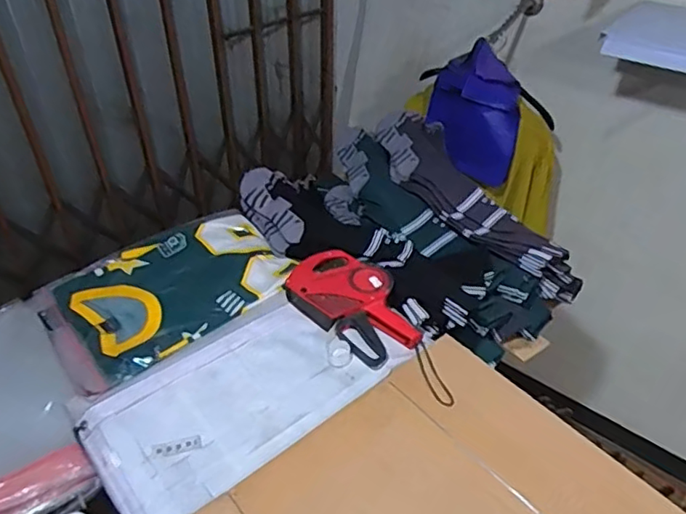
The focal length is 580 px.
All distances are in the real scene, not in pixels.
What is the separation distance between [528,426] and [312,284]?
371mm

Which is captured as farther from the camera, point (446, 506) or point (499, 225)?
point (499, 225)

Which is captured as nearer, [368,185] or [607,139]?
[368,185]

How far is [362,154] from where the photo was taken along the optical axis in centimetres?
129.0

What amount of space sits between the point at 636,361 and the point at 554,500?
133.3 centimetres

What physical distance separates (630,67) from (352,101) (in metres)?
0.96

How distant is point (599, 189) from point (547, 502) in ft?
4.20

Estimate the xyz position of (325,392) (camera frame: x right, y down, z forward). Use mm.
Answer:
(-24, 189, 812)

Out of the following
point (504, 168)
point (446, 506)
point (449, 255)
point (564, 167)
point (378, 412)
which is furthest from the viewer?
point (564, 167)

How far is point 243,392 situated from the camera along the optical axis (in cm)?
81.2

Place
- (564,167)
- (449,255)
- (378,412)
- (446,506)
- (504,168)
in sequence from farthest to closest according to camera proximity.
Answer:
(564,167) > (504,168) > (449,255) > (378,412) > (446,506)

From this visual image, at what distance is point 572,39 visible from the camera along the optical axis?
5.308ft

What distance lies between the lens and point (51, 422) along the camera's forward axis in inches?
36.86

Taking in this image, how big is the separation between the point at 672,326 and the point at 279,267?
130.8cm

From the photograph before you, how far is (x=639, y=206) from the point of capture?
5.468 feet

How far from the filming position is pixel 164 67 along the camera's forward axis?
6.390 ft

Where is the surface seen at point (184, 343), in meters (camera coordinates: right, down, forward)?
(-0.243, 0.132, 0.891)

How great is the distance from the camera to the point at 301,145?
2495 millimetres

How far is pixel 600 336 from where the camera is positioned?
1.84m

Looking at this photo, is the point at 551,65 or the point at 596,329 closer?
the point at 551,65

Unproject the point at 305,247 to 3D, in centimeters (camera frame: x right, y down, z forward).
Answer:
(-6.9, -1.7, 107.6)

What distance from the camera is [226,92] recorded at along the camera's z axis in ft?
6.83

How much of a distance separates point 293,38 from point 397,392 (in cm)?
176.1
